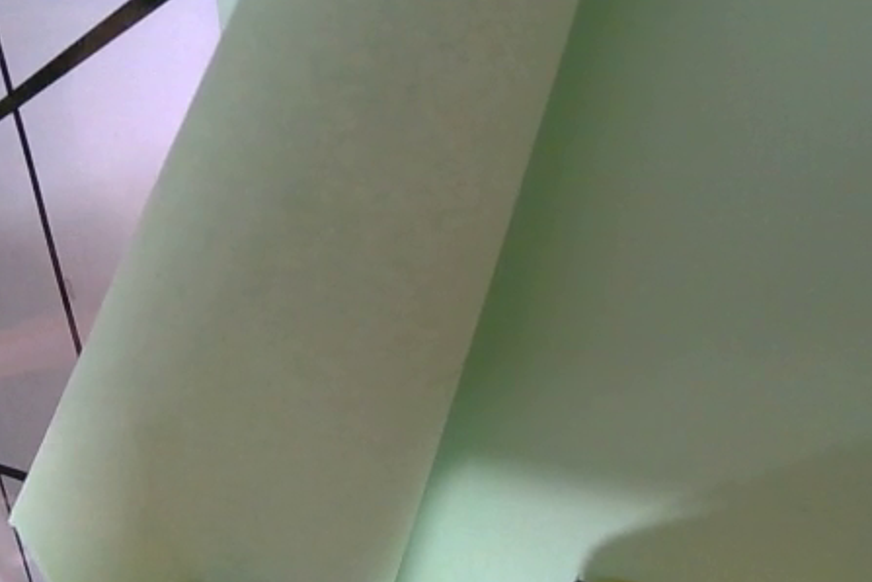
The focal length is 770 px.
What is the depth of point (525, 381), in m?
0.091
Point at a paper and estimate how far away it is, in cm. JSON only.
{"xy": [238, 450], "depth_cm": 9.1}
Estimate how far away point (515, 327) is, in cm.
9.0
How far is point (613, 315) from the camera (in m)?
0.081
